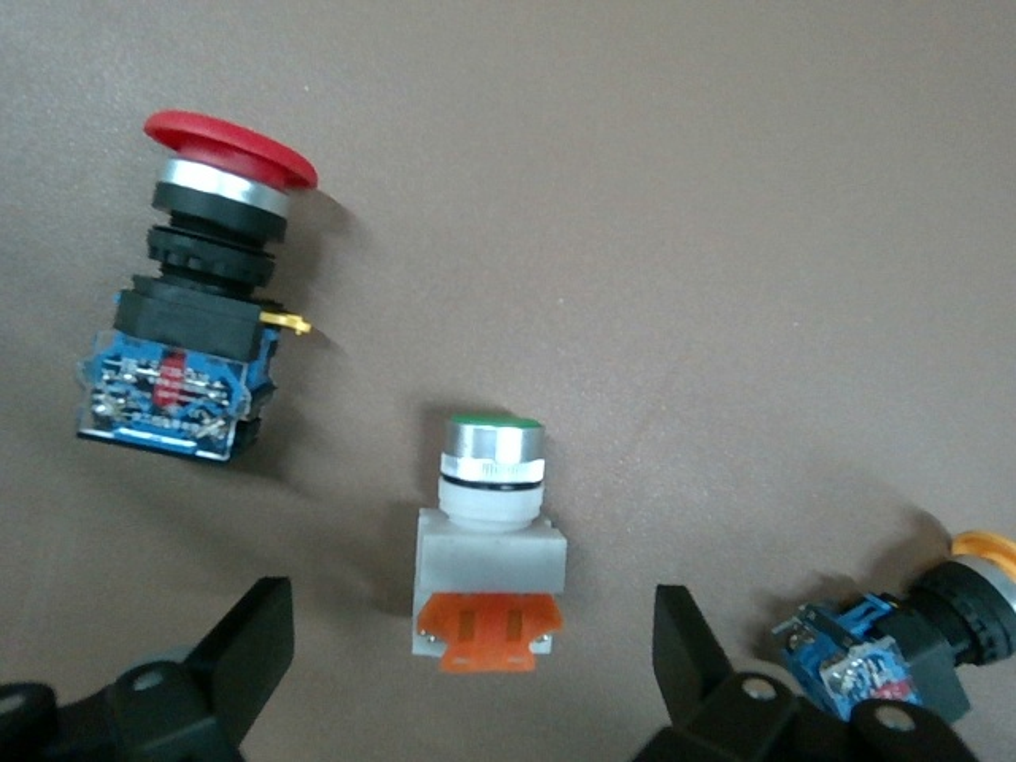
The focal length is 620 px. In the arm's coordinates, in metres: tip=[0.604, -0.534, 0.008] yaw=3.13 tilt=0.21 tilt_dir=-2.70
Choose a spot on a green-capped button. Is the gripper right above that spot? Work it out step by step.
Green-capped button: pixel (489, 532)
Going straight down, the gripper lands at: (474, 620)
Gap right in the picture ~ 0.003 m
Gap up in the picture ~ 0.027 m
Picture right, in the arm's axes = (cos(yaw), sin(yaw)) = (cos(3.13), sin(3.13)) = (-1.000, 0.012)
Picture up, in the arm's axes = (-sin(yaw), cos(yaw)) = (-0.012, -1.000)
Move = gap right * picture right + gap up * picture up = 0.003 * (-1.000, 0.012) + 0.027 * (-0.012, -1.000) = (-0.003, -0.027) m
New position = tip + move = (0.604, -0.534) + (-0.003, -0.027) = (0.601, -0.561) m
Distance to move = sqrt((-0.003)**2 + (-0.027)**2) = 0.027 m
Lined up (within 0.02 m)? 0.027 >= 0.02, so no
